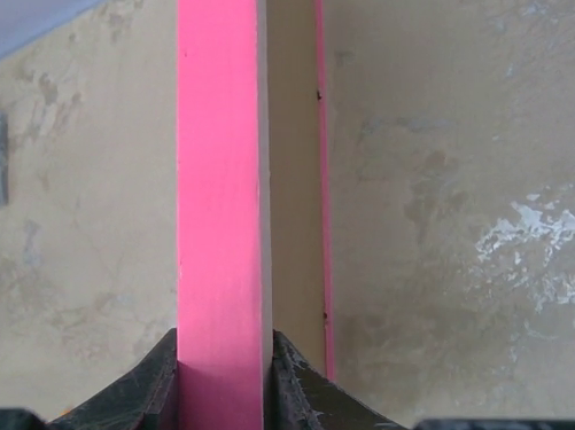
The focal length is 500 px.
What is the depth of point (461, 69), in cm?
39.0
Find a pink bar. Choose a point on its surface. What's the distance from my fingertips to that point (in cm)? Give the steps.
Where the fingertips would meet: pixel (229, 343), depth ≈ 14.8 cm
Pink bar: pixel (224, 218), depth ≈ 10.5 cm
Ahead = object depth - fingertip depth = 10.5 - 14.8 = -4.3 cm
Right of the fingertips ≈ 0.0 cm
Down from the fingertips ≈ -3.4 cm
Total distance = sqrt(ahead^2 + right^2 + down^2) = sqrt((-4.3)^2 + 0.0^2 + (-3.4)^2) = 5.5 cm
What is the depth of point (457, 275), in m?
0.382
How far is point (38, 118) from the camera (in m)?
0.627
